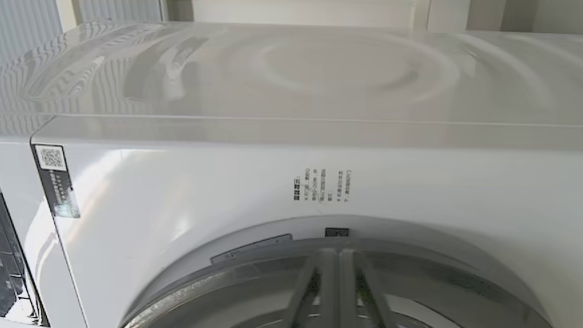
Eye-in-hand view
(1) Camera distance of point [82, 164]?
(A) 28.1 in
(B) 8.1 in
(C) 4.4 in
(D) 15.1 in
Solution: (D)
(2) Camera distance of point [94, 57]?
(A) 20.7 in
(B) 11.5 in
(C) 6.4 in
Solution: (A)
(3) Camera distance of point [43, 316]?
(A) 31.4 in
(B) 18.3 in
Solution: (B)
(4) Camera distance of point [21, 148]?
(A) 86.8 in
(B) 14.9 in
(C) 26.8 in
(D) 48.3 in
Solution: (B)
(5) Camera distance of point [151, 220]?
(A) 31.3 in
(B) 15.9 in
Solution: (B)
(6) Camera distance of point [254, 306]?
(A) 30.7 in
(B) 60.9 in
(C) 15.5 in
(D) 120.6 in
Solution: (C)
